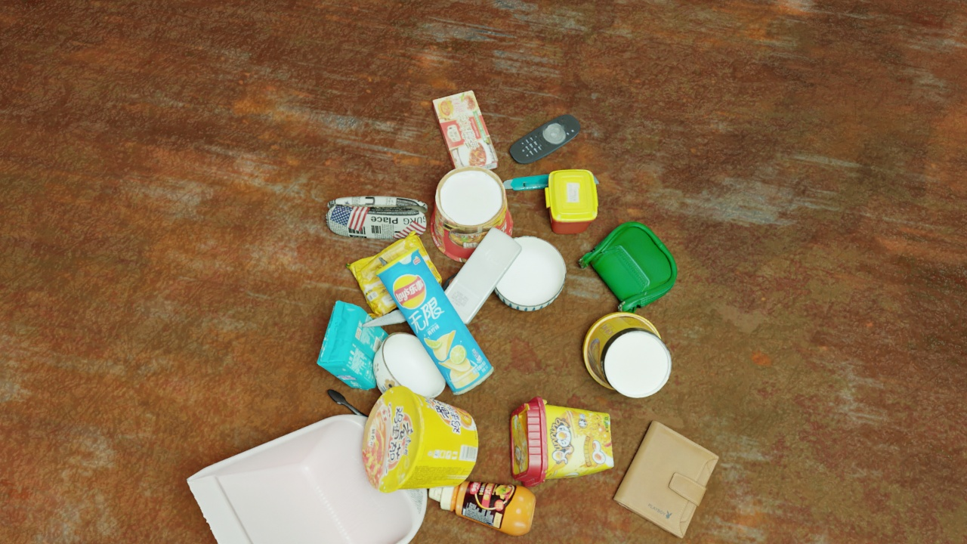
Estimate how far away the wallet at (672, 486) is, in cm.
99.3
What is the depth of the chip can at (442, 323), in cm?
98.8
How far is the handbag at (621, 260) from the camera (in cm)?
109.0
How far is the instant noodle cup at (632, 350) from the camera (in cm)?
99.6
